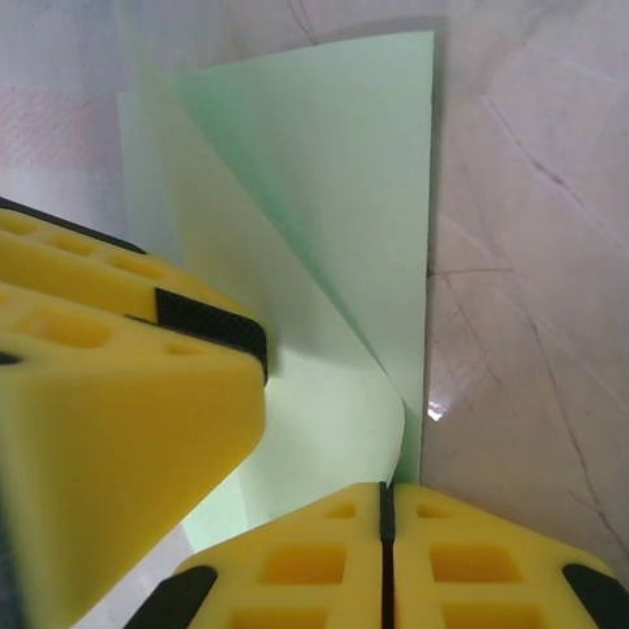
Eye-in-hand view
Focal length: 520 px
You point straight at the paper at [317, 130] after moving 1.2cm left and 6.2cm up.
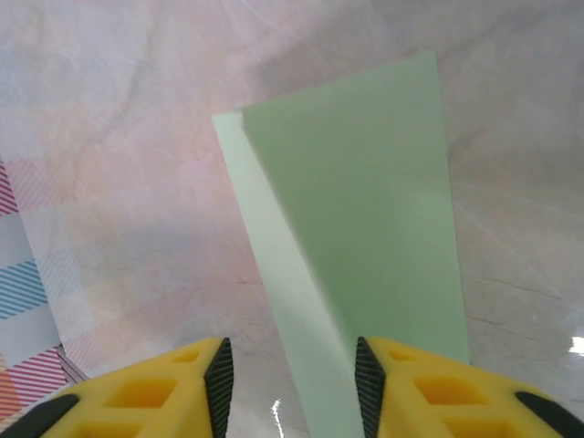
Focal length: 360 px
You point straight at the paper at [338, 164] after moving 1.9cm right and 2.7cm up.
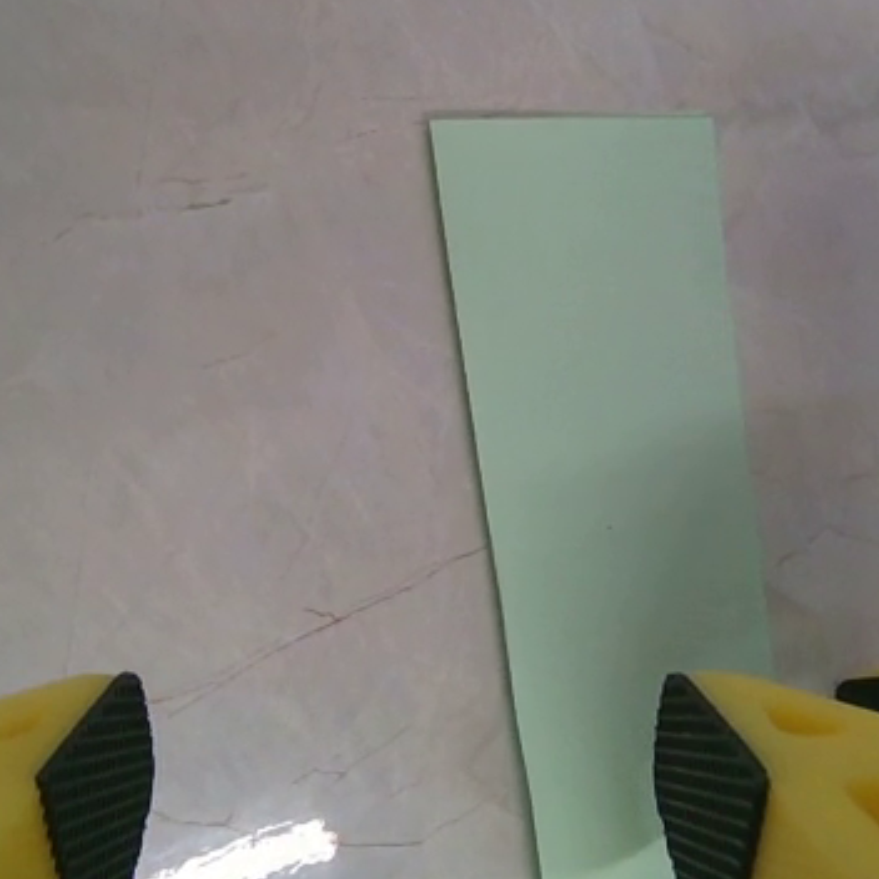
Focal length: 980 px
You point straight at the paper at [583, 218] after moving 4.3cm right and 0.1cm up.
